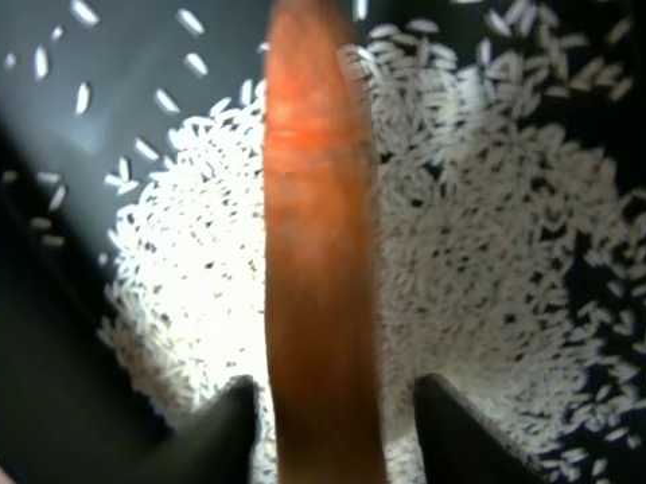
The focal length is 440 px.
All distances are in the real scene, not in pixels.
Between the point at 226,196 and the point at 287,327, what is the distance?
0.043 metres

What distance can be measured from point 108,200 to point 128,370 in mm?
52

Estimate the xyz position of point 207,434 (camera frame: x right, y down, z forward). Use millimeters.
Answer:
(-17, 29, 66)

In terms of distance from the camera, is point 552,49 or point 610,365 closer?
point 552,49

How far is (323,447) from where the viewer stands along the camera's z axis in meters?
0.095

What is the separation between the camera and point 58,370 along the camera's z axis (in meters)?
0.121

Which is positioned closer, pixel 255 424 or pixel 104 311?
pixel 255 424

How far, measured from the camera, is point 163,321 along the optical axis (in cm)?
12.9

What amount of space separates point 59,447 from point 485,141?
136 mm

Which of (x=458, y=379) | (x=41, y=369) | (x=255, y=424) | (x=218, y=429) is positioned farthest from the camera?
(x=458, y=379)

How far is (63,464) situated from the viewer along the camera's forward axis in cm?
11.1

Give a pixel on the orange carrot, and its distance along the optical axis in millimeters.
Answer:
(316, 242), 93 millimeters

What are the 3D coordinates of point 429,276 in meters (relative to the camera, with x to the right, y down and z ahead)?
(0.031, 0.010, 0.128)

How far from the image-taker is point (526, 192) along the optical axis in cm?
12.1

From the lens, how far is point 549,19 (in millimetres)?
107

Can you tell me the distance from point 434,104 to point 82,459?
0.433 ft

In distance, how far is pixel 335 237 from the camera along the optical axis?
0.308 feet

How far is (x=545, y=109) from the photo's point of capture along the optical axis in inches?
4.50
